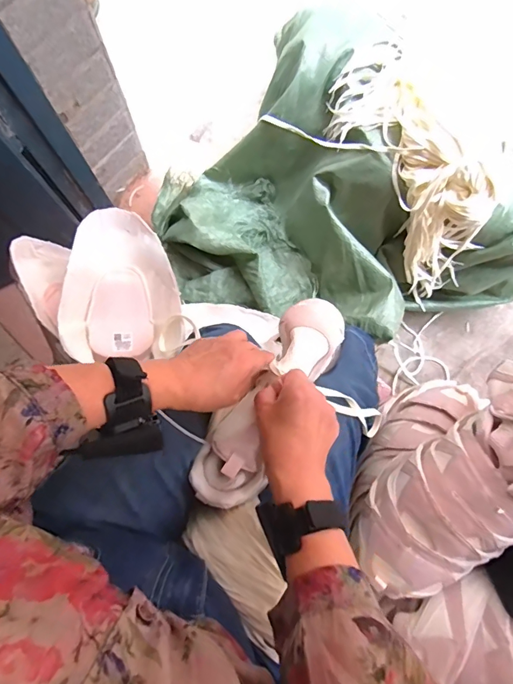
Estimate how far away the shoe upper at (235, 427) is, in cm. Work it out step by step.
Edges: (321, 300), (209, 506)
Actual size ≈ 25.9 cm
Size in pixels = √((321 − 209)² + (506 − 300)²) = 234 px
Focal length ≈ 410 px
Distance from the camera = focal length × actual size / size in pixels = 410 × 25.9 / 234 = 45.4 cm
